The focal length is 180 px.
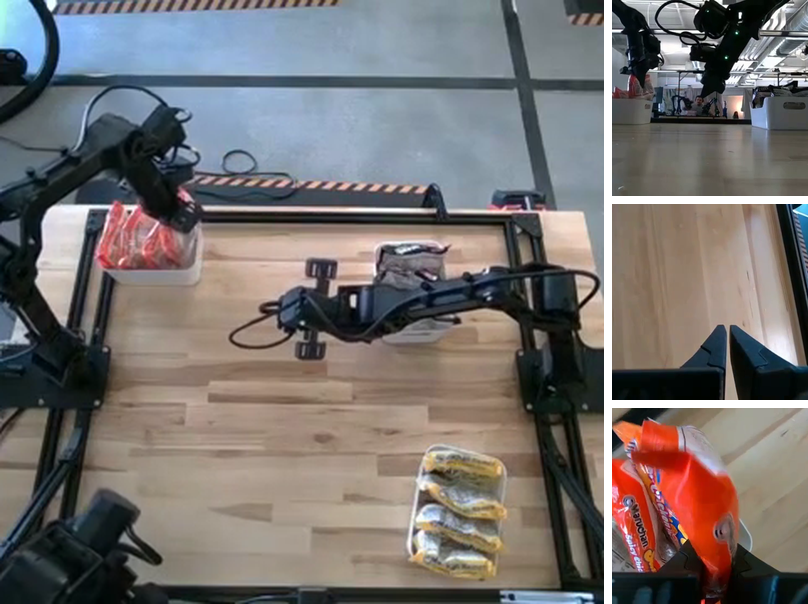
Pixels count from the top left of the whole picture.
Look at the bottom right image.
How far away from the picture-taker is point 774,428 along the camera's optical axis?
23.4 centimetres

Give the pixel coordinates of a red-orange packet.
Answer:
(697,506)

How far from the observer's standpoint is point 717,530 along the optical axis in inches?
2.48

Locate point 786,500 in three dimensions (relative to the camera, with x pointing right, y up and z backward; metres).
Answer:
(0.110, 0.008, -0.266)

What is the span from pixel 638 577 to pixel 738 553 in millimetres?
49

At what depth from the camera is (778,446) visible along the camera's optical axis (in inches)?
9.52

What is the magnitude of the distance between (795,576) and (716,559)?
32 millimetres

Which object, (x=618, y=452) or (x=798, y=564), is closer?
(x=618, y=452)

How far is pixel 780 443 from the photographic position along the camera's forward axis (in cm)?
24.1

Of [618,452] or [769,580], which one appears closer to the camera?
[769,580]

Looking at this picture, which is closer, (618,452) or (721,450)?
(618,452)

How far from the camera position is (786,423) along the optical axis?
236mm

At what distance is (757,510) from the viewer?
0.848 feet

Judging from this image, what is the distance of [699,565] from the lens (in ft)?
0.208

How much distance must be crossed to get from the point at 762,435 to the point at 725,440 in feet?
0.165

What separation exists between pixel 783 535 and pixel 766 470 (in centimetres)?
10.6

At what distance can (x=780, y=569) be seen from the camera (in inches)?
11.73

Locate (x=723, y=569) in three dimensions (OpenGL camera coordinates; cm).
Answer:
(0.5, -2.4, -6.7)
